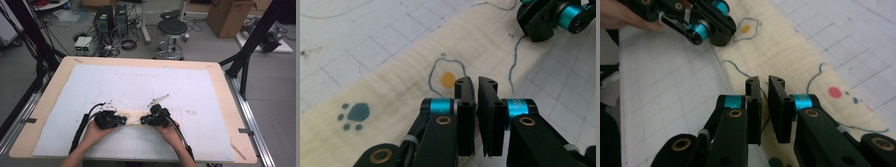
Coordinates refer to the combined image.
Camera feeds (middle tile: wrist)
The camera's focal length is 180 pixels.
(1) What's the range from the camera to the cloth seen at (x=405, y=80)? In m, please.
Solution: Estimated at 0.094 m.
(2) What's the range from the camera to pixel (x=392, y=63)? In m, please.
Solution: Estimated at 0.097 m.
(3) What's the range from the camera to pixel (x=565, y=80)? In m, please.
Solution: Estimated at 0.148 m.
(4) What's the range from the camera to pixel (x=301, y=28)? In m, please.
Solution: Estimated at 0.136 m.
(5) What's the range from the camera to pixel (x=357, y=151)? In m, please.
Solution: Estimated at 0.081 m.
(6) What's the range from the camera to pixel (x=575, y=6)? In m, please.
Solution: Estimated at 0.112 m.
